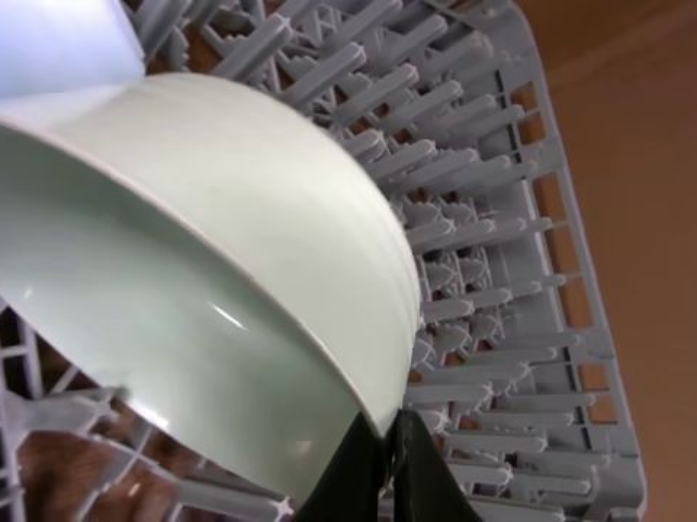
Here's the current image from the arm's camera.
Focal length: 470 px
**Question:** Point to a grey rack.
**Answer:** column 507, row 248

